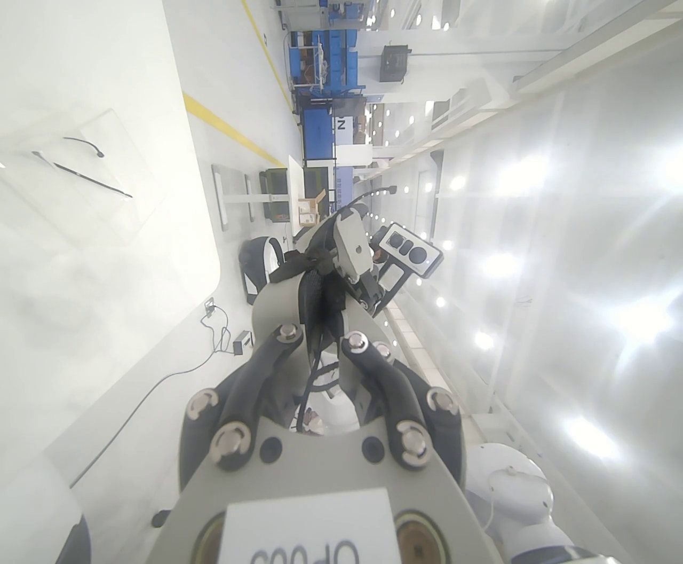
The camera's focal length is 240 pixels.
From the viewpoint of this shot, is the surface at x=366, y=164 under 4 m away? No
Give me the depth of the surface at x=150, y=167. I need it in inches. ~12.7 in
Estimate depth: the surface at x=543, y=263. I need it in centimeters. ~363.5 cm
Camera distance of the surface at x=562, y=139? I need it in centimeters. ~340.1 cm
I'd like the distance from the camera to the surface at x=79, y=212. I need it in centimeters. ~22.9 cm
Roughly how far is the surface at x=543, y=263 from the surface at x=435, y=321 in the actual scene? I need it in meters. ~2.683 m
